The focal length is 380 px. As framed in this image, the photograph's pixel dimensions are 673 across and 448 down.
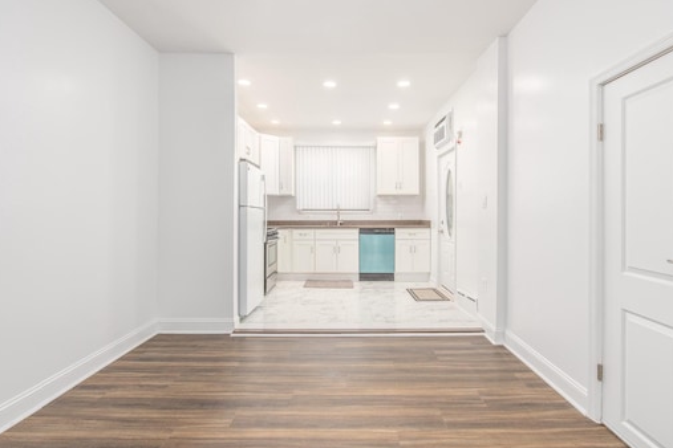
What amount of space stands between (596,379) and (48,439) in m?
2.85

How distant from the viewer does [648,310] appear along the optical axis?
168cm

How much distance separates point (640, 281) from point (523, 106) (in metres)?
1.64

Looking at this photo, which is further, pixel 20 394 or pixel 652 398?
pixel 20 394

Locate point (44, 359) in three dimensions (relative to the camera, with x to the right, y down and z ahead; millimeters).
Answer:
(-1717, 800, 2341)

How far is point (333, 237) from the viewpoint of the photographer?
6.56m

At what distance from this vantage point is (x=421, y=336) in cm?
352

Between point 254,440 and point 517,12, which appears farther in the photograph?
point 517,12

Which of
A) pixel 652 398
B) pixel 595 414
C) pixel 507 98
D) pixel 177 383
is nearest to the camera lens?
pixel 652 398

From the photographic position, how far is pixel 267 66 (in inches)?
153

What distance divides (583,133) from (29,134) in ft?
10.3

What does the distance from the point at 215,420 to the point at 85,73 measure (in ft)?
7.94

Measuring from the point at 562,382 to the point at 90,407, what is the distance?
283cm

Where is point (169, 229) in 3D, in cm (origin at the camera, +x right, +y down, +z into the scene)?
(-158, 5, 368)

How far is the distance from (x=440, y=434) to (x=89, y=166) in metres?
2.80

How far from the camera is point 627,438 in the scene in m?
1.83

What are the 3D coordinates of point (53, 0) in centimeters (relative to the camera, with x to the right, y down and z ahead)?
(-172, -137, 236)

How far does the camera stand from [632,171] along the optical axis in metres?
1.75

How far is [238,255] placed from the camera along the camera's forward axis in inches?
153

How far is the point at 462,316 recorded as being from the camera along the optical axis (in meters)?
4.17

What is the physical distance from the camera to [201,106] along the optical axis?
3649 mm

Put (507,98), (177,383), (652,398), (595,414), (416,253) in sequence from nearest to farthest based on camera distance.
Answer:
1. (652,398)
2. (595,414)
3. (177,383)
4. (507,98)
5. (416,253)
